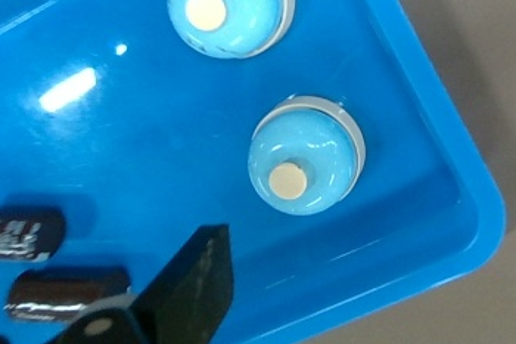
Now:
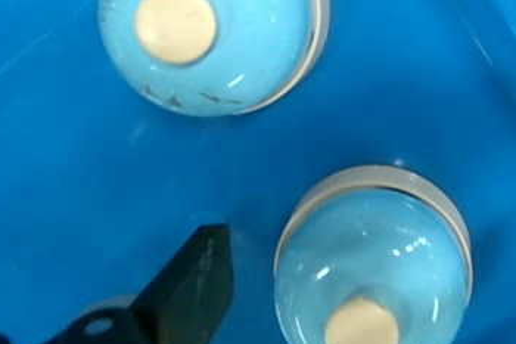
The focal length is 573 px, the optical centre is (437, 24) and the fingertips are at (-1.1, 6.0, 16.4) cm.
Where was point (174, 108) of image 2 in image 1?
[203, 53]
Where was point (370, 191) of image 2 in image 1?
[307, 110]
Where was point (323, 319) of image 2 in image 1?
[269, 171]
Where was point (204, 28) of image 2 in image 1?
[220, 14]
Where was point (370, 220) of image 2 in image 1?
[304, 126]
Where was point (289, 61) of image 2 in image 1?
[267, 31]
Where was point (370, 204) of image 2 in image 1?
[305, 117]
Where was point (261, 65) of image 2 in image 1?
[250, 33]
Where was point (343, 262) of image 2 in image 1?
[285, 145]
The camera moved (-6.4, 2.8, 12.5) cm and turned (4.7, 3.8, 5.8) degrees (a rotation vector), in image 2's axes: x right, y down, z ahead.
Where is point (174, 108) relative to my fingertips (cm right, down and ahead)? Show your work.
Same point in image 1: (203, 53)
Lens distortion: small
With the camera's turn undone = (203, 53) rotated by (-4.7, -3.8, -5.8) degrees = (162, 128)
Parallax in y = 128 - 108 = 20 px
Pixels from centre = 128 - 24 = 104 px
Depth = (focal length * move down - pixels from centre * move ahead) / parallax = (573 * 2.8 - 104 * 12.5) / 20 = (1604.4 - 1300) / 20 = 304.4 / 20 = 15.2 cm
Right of the camera = (x - centre x) * depth / focal length = (174 - 437) * 15.2 / 573 = -7.0 cm
Down from the camera = (y - centre y) * depth / focal length = (108 - 24) * 15.2 / 573 = 2.2 cm
From the fingertips = (right, down, depth) - fingertips = (-7.0, 2.2, 15.2) - (-1.1, 6.0, 16.4) = (-5.9, -3.8, -1.2) cm
Between the fingers? no
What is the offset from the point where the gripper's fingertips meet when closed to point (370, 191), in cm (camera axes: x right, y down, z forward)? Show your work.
Same point in image 1: (307, 110)
Lens distortion: small
With the camera's turn undone = (307, 110) rotated by (-4.7, -3.8, -5.8) degrees = (276, 176)
Parallax in x = 276 - 370 = -94 px
Pixels from centre = 276 - 437 = -161 px
Depth = (focal length * move right - pixels from centre * move ahead) / parallax = (573 * (-6.4) - (-161) * 12.5) / (-94) = (-3667.2 - (-2012.5)) / (-94) = -1654.7 / (-94) = 17.6 cm
Right of the camera = (x - centre x) * depth / focal length = (370 - 437) * 17.6 / 573 = -2.1 cm
Down from the camera = (y - centre y) * depth / focal length = (191 - 24) * 17.6 / 573 = 5.1 cm
From the fingertips = (right, down, depth) - fingertips = (-2.1, 5.1, 17.6) - (-1.1, 6.0, 16.4) = (-1.0, -0.9, 1.2) cm
Between the fingers? maybe
